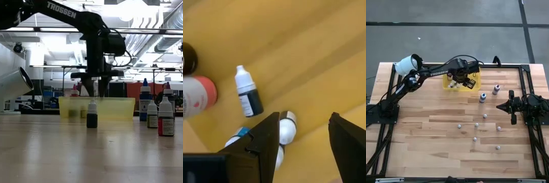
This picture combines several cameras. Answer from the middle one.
**Question:** Question for the scene: gripper goes 0.9 inches ahead in its facing direction — is the small dark dropper at (249,95) still beyond it? True or false?
**Answer:** true

**Question:** Check: the small dark dropper at (249,95) lies to the left of the end effector? True or false?
**Answer:** true

